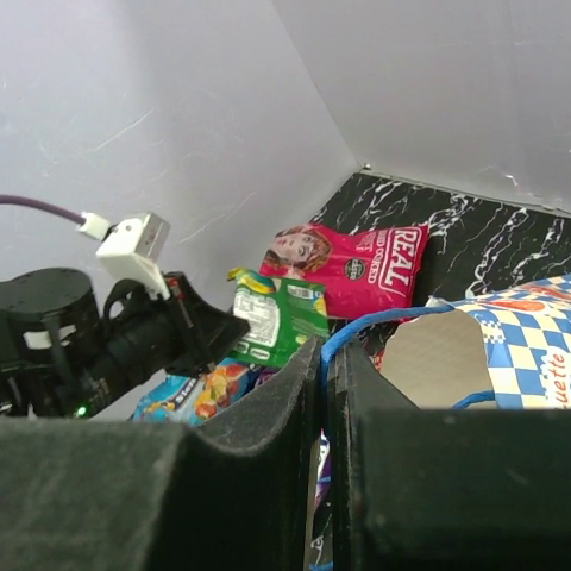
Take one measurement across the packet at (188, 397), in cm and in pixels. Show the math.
True size ≈ 17.5 cm
Opposite edges: (133, 414), (250, 380)
Size in the image = sqrt((250 - 133)^2 + (414 - 380)^2) = 122 px
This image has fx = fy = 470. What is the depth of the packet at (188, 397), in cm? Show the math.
Depth = focal length * true size / size in the image = 470 * 17.5 / 122 = 67.4 cm
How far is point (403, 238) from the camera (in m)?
0.69
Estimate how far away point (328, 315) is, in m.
0.68
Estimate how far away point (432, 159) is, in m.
0.80
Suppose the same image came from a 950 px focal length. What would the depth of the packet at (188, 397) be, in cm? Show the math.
Depth = focal length * true size / size in the image = 950 * 17.5 / 122 = 136.3 cm
